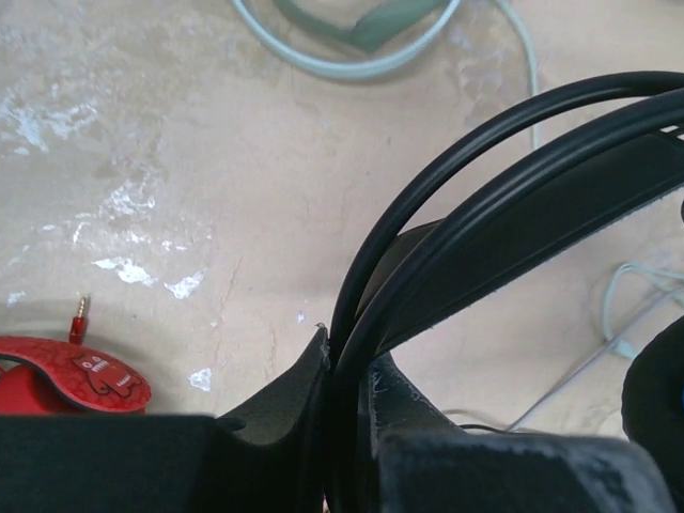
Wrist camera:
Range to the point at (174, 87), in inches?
It's roughly 13.4 inches from the lens.
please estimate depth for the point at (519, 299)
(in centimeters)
Depth: 39.6 centimeters.
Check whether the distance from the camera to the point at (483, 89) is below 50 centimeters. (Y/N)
Y
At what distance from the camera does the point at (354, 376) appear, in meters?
Approximately 0.106 meters.
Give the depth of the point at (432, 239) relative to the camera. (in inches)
It's 3.9 inches away.
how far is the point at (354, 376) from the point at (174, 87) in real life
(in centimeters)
Somewhere around 30.3 centimeters.
